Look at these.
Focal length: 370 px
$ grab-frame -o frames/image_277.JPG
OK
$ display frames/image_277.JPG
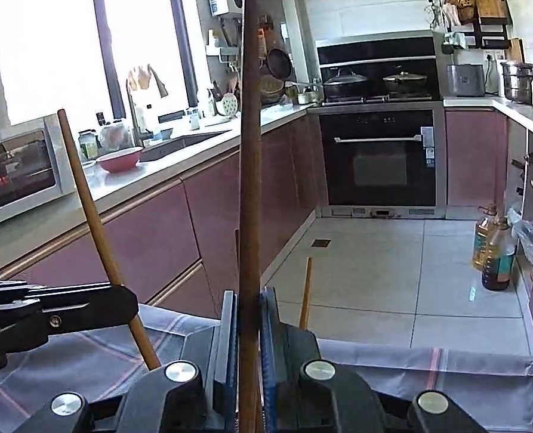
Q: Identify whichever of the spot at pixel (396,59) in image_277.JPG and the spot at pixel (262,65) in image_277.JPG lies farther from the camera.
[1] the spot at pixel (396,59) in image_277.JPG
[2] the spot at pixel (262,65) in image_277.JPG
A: [2]
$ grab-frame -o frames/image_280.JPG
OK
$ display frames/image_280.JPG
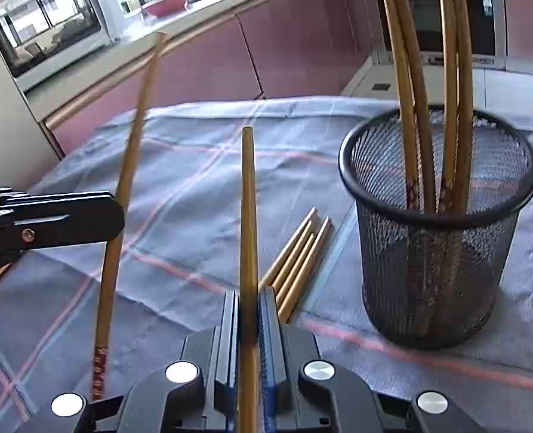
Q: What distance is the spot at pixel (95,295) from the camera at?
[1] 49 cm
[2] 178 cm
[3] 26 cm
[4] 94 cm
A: [3]
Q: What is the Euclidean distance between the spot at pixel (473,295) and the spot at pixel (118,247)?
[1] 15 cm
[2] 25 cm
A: [1]
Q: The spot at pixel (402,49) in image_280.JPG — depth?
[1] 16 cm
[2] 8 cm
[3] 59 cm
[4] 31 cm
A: [1]
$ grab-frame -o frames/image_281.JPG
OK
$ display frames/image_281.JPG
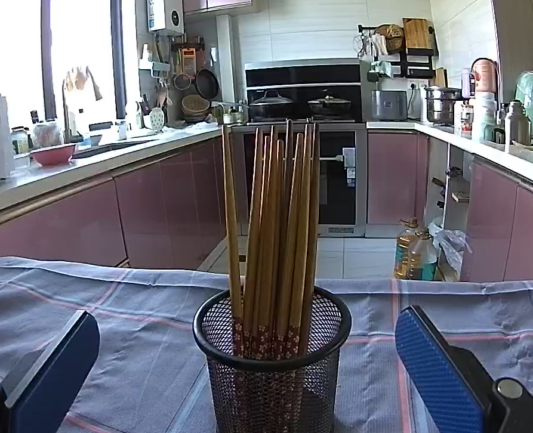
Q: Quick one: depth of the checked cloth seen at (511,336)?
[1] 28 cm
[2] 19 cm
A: [1]
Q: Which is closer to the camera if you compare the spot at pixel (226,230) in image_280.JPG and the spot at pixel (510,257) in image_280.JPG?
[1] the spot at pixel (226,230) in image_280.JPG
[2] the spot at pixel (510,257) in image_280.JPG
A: [2]
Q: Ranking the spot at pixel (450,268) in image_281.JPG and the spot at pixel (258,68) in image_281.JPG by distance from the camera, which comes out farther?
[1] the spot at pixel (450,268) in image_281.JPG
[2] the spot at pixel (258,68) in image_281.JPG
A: [2]
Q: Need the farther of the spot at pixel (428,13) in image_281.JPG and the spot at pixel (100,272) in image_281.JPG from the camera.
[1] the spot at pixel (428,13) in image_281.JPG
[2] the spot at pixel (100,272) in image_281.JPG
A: [1]
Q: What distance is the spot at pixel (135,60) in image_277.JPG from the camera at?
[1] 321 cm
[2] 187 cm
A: [2]
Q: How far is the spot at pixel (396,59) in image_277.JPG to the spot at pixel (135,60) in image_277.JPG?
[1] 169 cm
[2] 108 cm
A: [1]
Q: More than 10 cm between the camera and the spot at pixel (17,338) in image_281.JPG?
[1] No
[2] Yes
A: [2]
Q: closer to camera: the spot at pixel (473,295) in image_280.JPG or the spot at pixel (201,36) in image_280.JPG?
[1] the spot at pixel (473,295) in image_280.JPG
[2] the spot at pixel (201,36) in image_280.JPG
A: [1]
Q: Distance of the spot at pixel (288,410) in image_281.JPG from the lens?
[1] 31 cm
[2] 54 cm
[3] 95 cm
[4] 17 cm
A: [4]
